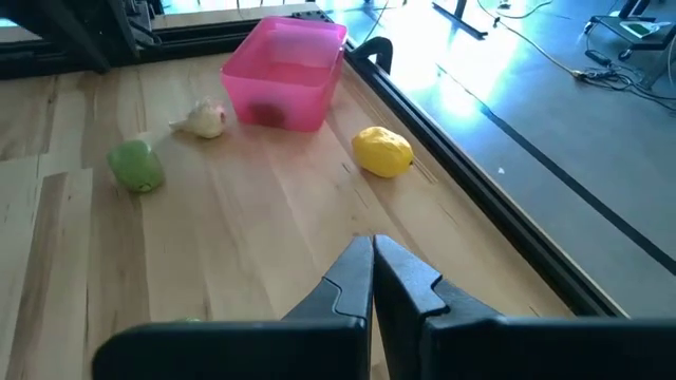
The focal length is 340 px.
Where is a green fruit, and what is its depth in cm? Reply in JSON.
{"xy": [134, 164], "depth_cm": 32.4}
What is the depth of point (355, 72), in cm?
54.1
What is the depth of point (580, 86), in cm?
239.5
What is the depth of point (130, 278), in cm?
28.0
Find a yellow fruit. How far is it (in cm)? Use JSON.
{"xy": [383, 152], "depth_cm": 35.5}
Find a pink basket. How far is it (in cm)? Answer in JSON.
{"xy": [280, 72], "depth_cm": 51.2}
